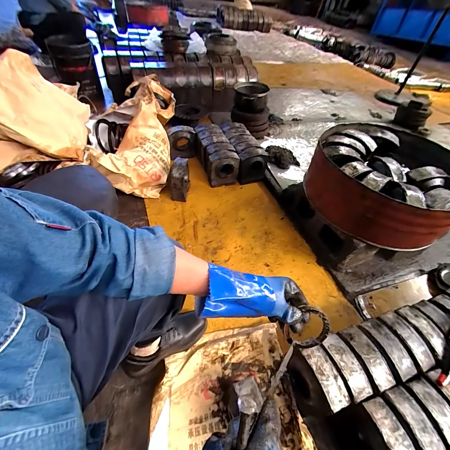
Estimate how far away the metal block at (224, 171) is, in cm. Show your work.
Endpoints: (222, 150), (222, 185)
Actual size ≈ 19.1 cm
Size in pixels = 185 - 150 = 35 px
Focal length ≈ 230 px
Depth = focal length · actual size / size in pixels = 230 · 19.1 / 35 = 125.5 cm
